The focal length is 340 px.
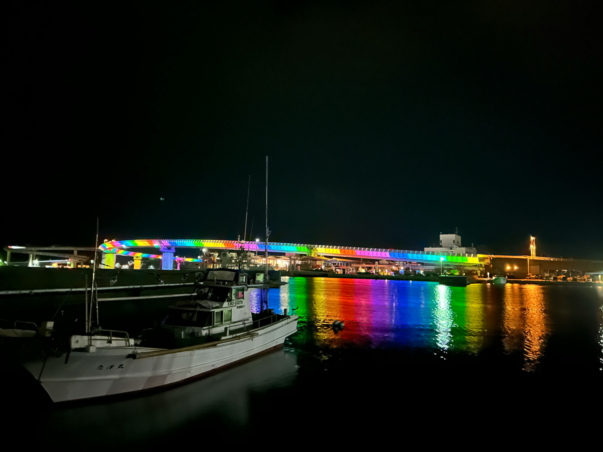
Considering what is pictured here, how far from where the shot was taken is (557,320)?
35.5 meters

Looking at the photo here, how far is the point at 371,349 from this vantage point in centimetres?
2172

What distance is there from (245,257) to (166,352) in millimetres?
22062

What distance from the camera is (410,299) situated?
56.6 metres

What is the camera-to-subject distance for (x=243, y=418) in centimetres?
1168

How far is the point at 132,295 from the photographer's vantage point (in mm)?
26375

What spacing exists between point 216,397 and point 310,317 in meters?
21.2

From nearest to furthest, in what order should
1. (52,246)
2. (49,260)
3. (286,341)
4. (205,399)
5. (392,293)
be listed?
1. (205,399)
2. (286,341)
3. (52,246)
4. (49,260)
5. (392,293)

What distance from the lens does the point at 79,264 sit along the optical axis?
1820 inches

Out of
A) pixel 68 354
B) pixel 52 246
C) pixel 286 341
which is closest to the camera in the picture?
pixel 68 354

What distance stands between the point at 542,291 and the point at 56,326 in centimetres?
8695

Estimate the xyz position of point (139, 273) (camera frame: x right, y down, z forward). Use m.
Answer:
(-13.12, 3.89, 27.83)

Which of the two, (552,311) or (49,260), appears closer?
(552,311)

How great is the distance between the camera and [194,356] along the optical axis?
524 inches

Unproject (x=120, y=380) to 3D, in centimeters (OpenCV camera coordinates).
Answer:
(-615, 525, 1162)

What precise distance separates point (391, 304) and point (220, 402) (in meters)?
39.5

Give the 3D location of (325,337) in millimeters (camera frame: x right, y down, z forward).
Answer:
(1721, 7994, 24641)

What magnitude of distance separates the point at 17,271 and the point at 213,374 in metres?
14.2

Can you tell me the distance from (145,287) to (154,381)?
1660 cm

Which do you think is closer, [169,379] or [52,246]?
[169,379]

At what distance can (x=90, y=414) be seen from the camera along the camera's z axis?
10.9 metres

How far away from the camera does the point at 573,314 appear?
40.2 meters
